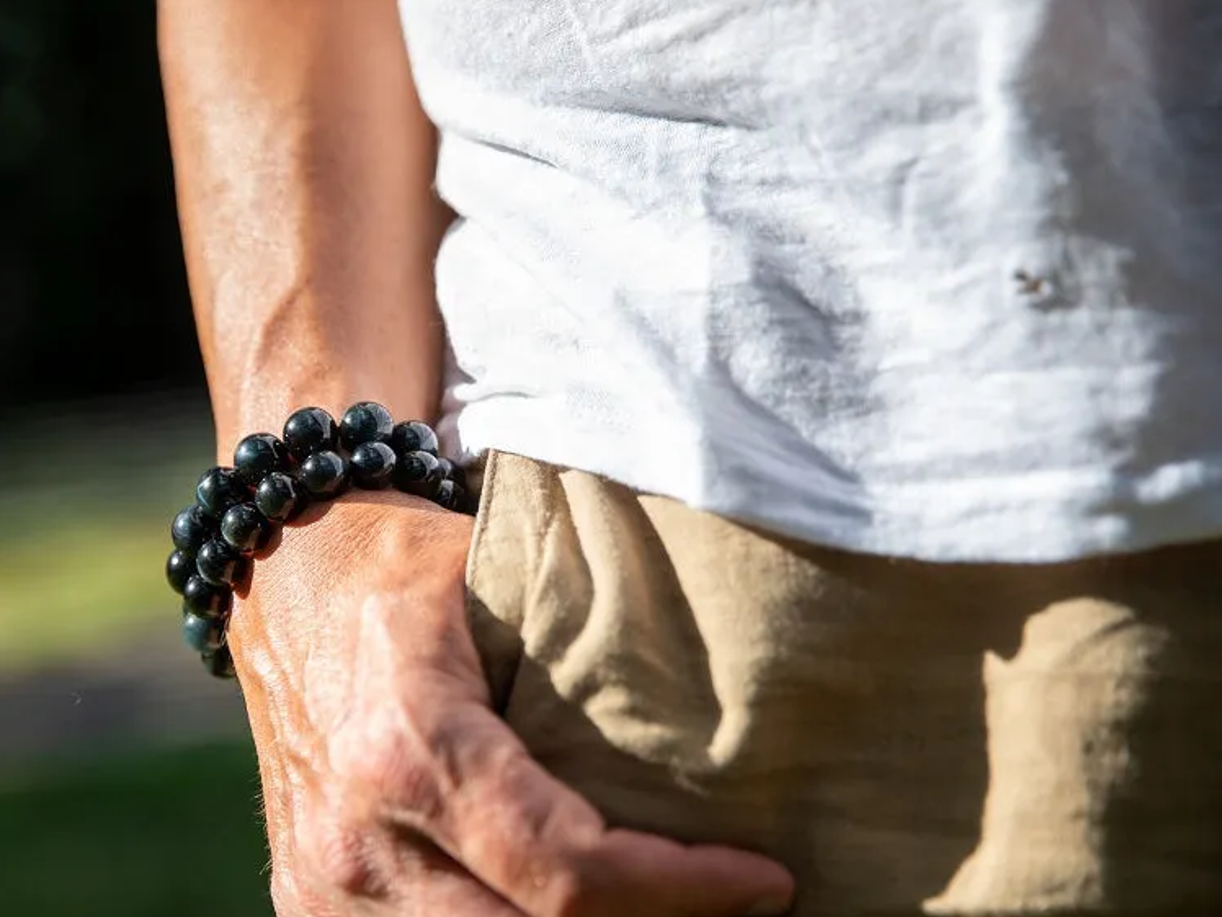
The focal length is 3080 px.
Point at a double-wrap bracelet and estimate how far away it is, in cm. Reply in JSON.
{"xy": [283, 496], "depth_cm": 72.3}
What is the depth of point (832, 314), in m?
0.628
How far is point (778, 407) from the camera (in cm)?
62.9
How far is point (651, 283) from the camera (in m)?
0.641
